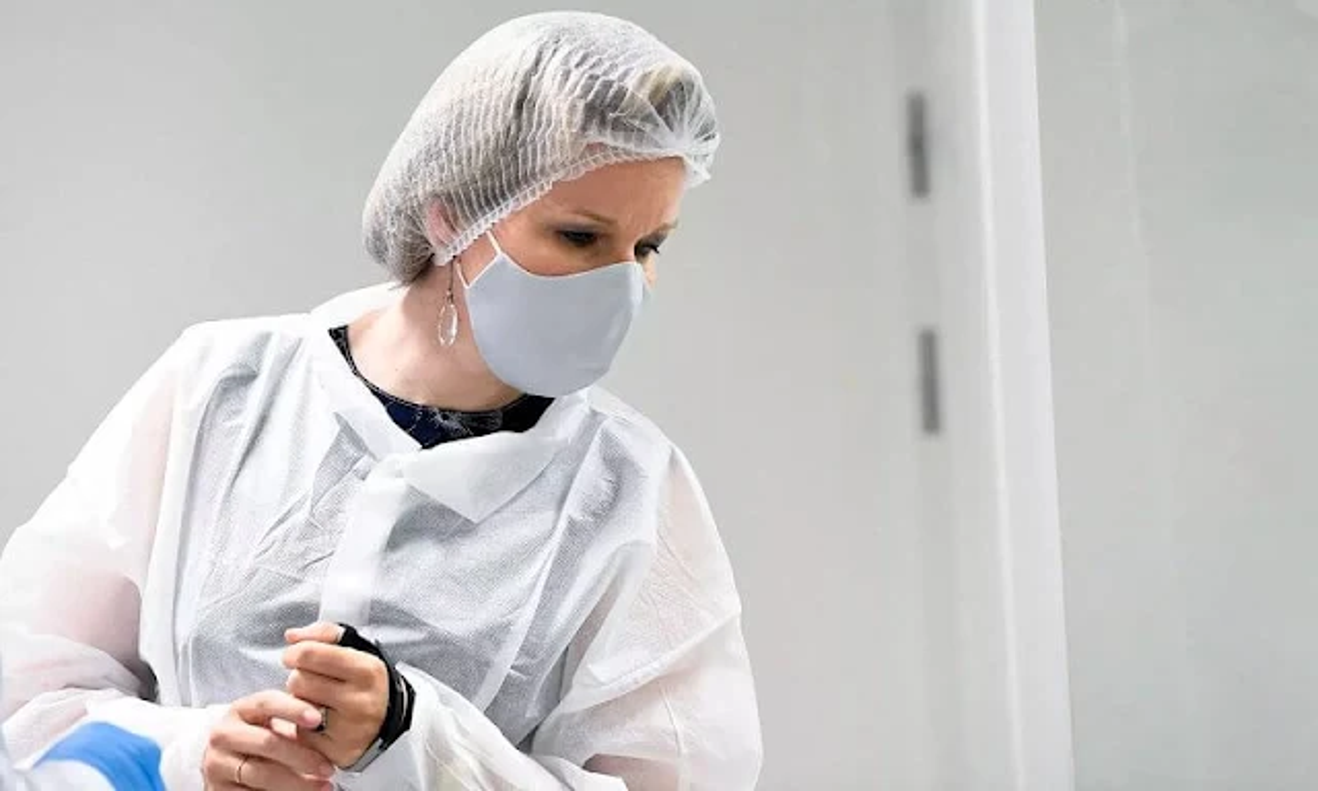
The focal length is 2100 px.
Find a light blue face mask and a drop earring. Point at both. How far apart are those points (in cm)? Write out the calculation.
Light blue face mask: pixel (552, 322), depth ≈ 139.9 cm
Drop earring: pixel (449, 312), depth ≈ 145.5 cm
Gap in the image plane ≈ 7.5 cm
Depth gap = 145.5 - 139.9 = 5.6 cm
Total distance = sqrt(gap in the image plane^2 + depth gap^2) = sqrt(7.5^2 + 5.6^2) = 9.4 cm
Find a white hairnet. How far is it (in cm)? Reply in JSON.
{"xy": [532, 128], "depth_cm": 138.6}
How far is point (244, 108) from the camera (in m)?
1.922
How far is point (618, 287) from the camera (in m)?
1.397
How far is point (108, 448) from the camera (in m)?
1.430
